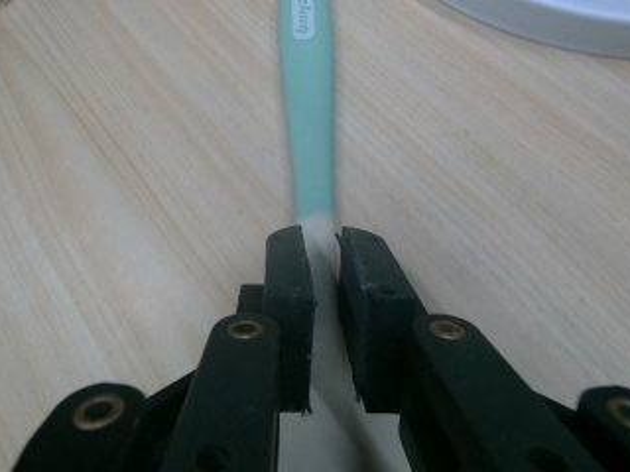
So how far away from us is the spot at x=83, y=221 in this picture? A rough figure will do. 125 millimetres
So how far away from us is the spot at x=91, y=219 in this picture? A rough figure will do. 125 millimetres
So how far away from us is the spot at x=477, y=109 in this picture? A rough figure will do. 133 millimetres
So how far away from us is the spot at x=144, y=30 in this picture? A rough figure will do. 149 millimetres
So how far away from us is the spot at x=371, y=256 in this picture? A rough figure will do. 83 millimetres
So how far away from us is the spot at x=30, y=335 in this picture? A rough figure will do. 114 millimetres
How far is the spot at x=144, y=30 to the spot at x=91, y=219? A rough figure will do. 73 millimetres
